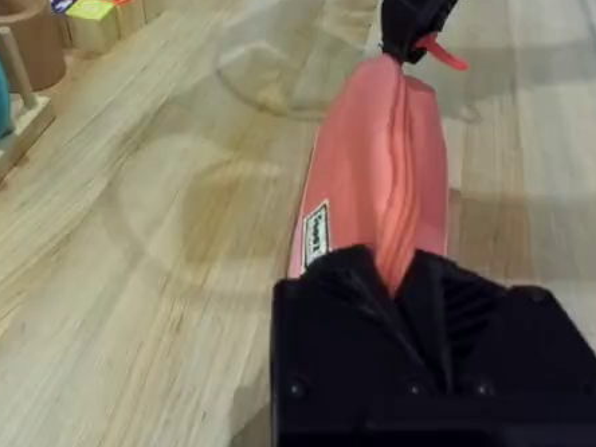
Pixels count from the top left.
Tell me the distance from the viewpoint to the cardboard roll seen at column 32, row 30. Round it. 33 centimetres.
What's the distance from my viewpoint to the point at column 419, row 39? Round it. 32 centimetres.
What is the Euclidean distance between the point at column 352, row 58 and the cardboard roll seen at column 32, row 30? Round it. 26 centimetres.
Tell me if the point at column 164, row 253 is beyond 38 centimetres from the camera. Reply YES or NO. NO.
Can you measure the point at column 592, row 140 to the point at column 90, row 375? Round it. 40 centimetres.
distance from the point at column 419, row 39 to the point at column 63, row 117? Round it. 25 centimetres.
